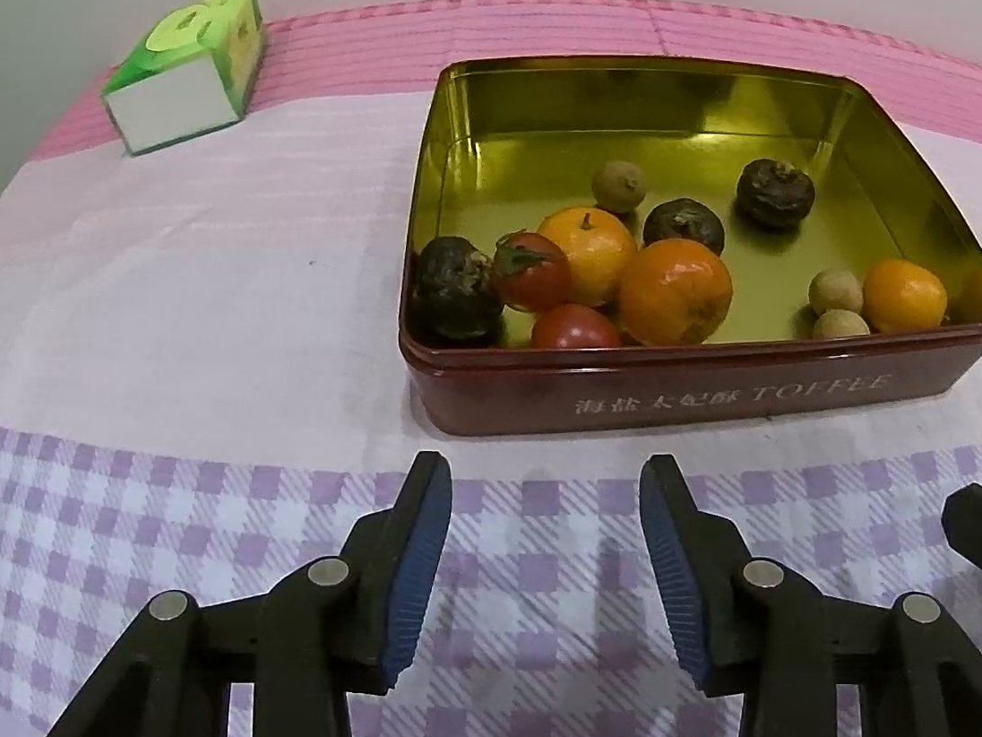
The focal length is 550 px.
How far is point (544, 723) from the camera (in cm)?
13.5
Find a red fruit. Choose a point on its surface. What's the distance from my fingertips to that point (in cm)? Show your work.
Where the fingertips would meet: at (538, 465), depth ≈ 13.1 cm
Red fruit: at (572, 325), depth ≈ 18.6 cm
Forward = object depth − fingertip depth = 18.6 − 13.1 = 5.5 cm
Right of the fingertips ≈ 1.1 cm
Down from the fingertips ≈ -3.4 cm
Straight-line distance = √(forward² + right² + down²) = √(5.5² + 1.1² + (-3.4)²) = 6.6 cm
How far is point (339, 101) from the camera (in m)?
0.325
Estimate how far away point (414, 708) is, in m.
0.136
